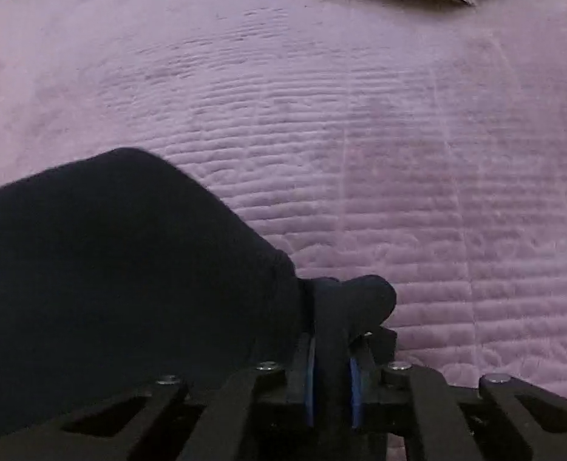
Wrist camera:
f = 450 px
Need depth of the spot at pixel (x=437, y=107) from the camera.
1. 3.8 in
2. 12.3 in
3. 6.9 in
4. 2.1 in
2
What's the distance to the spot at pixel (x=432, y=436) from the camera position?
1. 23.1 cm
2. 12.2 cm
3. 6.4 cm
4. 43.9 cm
3
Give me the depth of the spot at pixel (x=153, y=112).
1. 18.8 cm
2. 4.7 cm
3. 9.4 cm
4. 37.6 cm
4
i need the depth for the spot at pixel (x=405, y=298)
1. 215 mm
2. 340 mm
1
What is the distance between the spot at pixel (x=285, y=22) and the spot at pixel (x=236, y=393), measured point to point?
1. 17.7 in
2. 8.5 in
1
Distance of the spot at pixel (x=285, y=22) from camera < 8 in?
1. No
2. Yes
1
